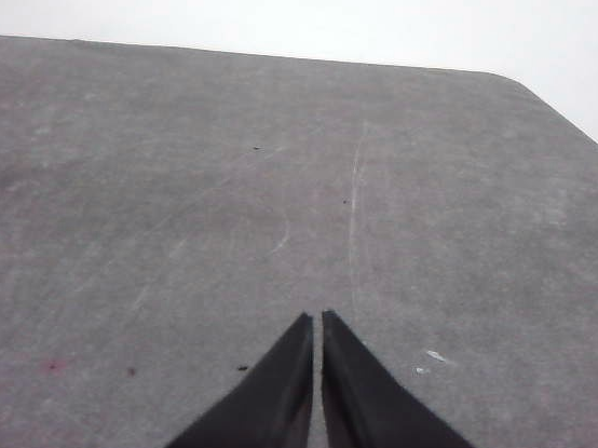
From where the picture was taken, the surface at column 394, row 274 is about 31.7cm away.
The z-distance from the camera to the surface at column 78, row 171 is 38.6cm.
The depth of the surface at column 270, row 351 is 10.3cm.
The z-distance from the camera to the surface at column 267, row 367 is 9.6cm.
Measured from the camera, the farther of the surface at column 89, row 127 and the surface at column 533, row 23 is the surface at column 533, row 23.
